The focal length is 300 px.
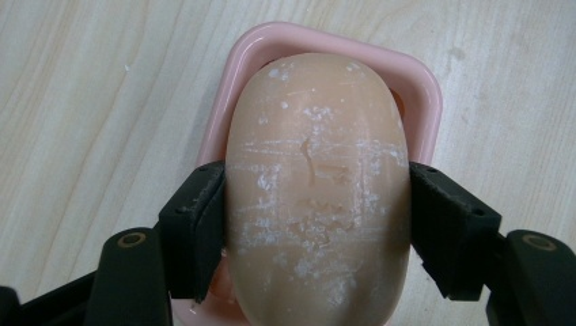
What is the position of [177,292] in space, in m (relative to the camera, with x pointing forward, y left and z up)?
(0.070, 0.026, -0.031)

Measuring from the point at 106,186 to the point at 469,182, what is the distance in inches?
6.96

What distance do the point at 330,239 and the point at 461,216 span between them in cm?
3.1

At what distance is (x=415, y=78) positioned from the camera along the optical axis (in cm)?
11.1

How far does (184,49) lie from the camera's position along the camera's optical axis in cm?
14.5

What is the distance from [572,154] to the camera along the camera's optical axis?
5.71 inches

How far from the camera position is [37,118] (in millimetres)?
143

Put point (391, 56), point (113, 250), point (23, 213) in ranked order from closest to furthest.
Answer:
point (113, 250), point (391, 56), point (23, 213)

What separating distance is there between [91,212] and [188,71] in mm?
83

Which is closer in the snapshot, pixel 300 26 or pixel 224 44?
pixel 300 26

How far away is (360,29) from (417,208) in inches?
3.96

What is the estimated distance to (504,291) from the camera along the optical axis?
2.50 inches

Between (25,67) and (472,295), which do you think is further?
(25,67)

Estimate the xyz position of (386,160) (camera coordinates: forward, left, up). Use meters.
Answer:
(0.079, -0.026, 0.001)

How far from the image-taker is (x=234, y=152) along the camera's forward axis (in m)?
0.084

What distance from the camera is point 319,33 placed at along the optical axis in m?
0.116

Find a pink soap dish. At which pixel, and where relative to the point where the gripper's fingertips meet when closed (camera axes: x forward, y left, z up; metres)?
[423,88], offset (-0.002, -0.042, 0.036)

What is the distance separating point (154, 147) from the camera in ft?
0.469
